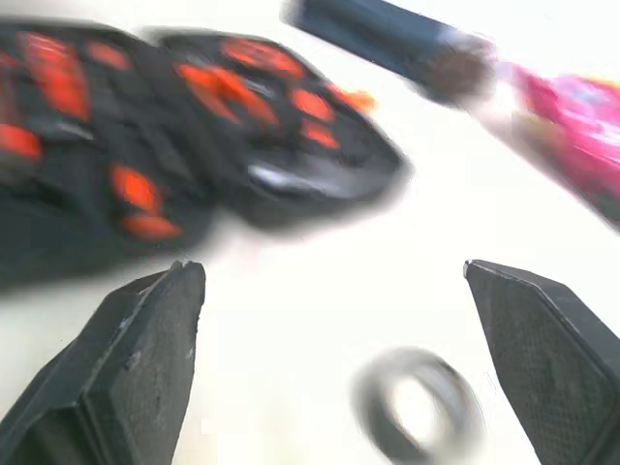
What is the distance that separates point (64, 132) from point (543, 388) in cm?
26.4

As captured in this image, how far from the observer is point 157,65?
0.298m

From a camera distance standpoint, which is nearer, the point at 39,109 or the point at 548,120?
the point at 39,109

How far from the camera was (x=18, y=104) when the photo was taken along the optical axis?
0.229m

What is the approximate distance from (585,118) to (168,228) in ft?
1.362

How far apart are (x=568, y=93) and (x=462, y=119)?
109mm

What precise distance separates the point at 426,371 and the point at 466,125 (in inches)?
14.00

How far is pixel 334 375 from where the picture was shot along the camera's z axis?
0.168 m

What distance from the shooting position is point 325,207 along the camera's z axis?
0.239 meters

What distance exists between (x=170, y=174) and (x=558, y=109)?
393mm

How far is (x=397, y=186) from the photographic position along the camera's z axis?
0.296 m

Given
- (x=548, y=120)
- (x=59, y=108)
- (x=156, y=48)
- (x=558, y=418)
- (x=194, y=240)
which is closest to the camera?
(x=558, y=418)

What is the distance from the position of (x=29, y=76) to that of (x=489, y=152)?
412 millimetres

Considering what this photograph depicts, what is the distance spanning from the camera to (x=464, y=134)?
424 millimetres

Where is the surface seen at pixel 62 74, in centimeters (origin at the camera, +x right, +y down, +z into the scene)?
(-17.4, -11.3, 26.4)

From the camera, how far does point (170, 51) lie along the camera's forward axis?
33.2 centimetres

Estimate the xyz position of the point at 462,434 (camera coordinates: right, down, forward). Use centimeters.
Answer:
(6.7, 8.6, 16.1)

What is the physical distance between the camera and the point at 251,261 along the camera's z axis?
203 millimetres

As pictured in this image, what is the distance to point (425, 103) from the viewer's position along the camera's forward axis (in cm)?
46.4

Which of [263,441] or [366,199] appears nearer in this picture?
[263,441]

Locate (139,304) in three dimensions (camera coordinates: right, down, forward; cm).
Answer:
(-3.1, 1.3, 6.8)

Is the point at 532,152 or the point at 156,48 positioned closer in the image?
the point at 156,48

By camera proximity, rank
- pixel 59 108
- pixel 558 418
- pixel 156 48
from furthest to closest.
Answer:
pixel 156 48 > pixel 59 108 > pixel 558 418
